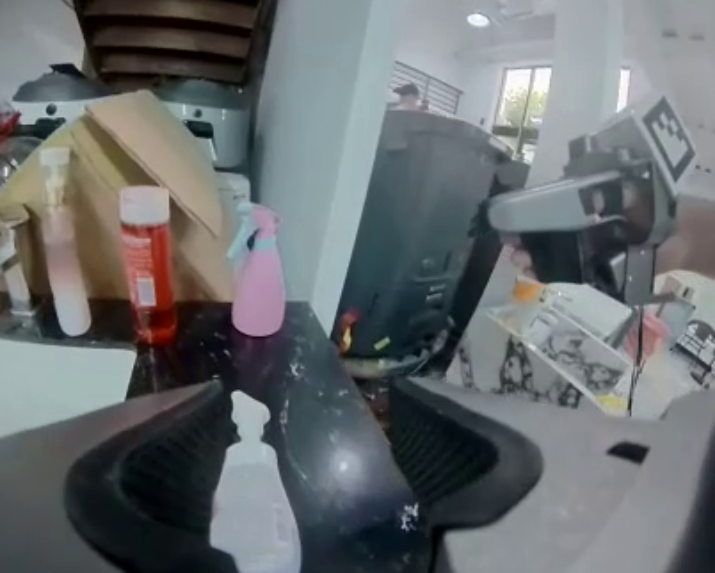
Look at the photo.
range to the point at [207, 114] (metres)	0.98
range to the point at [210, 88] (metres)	0.96
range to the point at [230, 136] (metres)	1.10
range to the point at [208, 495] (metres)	0.07
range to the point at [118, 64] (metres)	1.15
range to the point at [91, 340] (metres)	0.27
